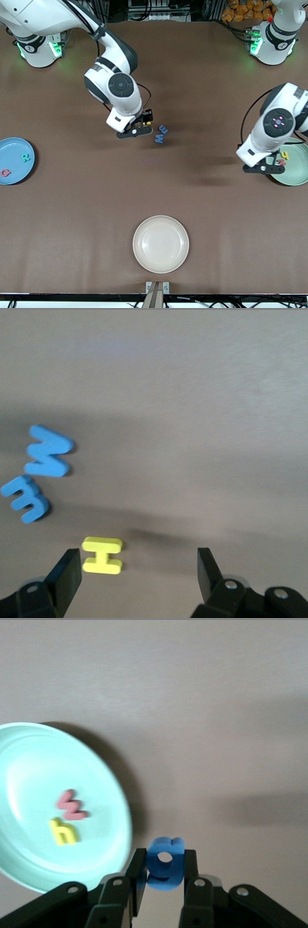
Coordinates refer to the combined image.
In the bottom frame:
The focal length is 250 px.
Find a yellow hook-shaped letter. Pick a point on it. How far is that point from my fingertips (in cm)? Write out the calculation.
Where the fingertips would meet: at (164, 870), depth ≈ 16.4 cm
Yellow hook-shaped letter: at (63, 832), depth ≈ 27.9 cm
Forward = object depth − fingertip depth = 27.9 − 16.4 = 11.5 cm
Right of the fingertips ≈ -12.1 cm
Down from the fingertips ≈ 0.0 cm
Total distance = √(forward² + right² + down²) = √(11.5² + (-12.1)² + 0.0²) = 16.7 cm
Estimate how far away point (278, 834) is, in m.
0.25
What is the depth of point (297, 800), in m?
0.23
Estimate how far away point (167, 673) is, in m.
0.22
